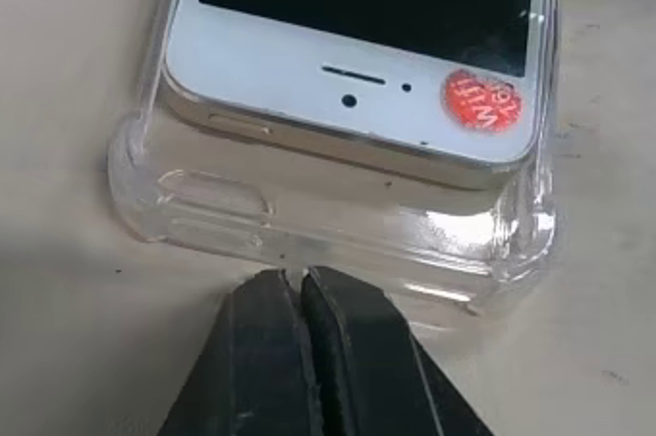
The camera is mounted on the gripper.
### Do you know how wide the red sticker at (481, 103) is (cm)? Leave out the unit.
1.1

